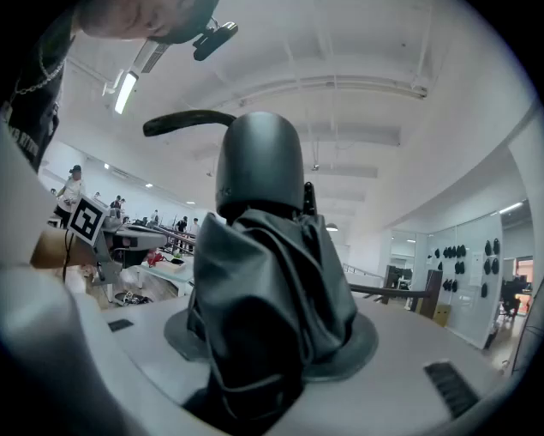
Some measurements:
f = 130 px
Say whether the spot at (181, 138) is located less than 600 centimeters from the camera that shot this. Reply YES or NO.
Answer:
YES
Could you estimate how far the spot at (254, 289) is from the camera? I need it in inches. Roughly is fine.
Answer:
Roughly 4 inches from the viewpoint.
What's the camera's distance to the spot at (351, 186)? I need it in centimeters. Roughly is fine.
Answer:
Depth: 390 centimeters.
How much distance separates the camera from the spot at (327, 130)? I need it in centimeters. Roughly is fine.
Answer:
Roughly 216 centimeters from the viewpoint.
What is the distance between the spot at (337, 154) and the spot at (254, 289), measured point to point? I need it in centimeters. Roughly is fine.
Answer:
The distance is about 350 centimeters.
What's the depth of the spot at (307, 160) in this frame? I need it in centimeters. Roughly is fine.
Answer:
The spot at (307, 160) sits about 332 centimeters away.
